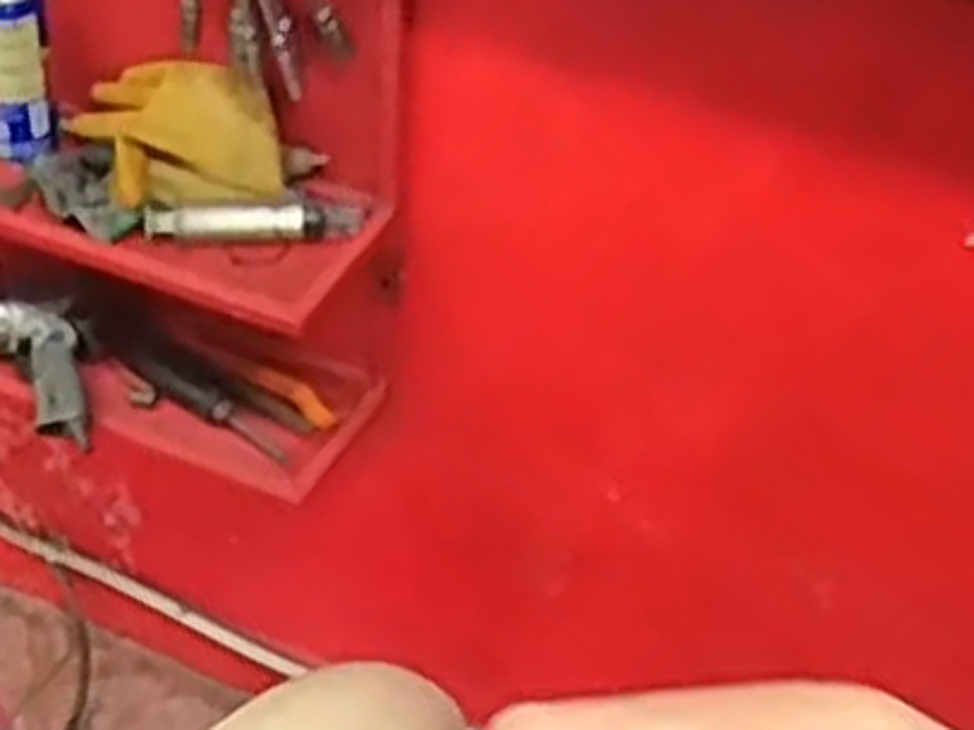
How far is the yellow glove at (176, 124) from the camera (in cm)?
137.2
